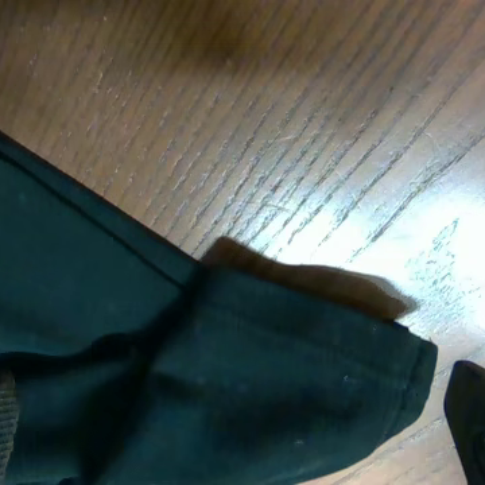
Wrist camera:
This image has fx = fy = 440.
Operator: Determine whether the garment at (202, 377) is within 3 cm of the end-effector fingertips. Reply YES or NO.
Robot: NO
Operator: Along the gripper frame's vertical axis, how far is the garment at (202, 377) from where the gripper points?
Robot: 4.4 cm down
